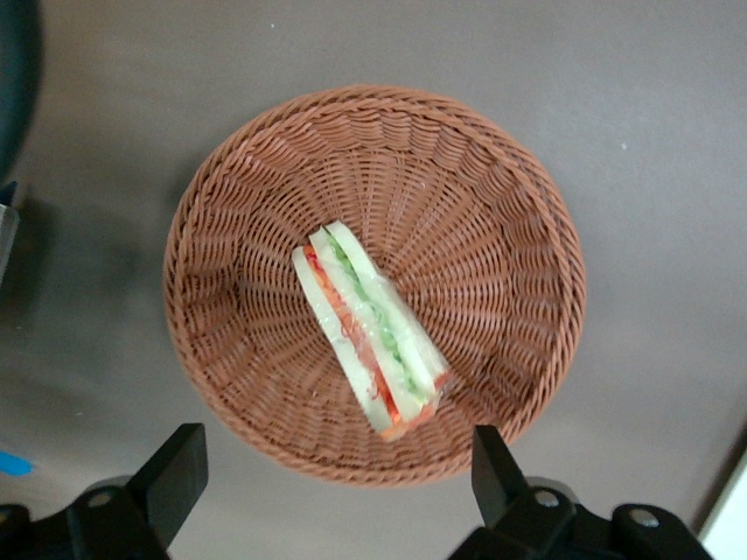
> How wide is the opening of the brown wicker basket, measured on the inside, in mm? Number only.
273
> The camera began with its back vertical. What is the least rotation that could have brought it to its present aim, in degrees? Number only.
74
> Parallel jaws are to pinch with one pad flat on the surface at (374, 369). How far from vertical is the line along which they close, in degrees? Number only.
41
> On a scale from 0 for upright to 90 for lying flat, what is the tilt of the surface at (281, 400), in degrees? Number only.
32
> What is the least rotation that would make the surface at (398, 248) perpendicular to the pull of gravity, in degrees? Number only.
3
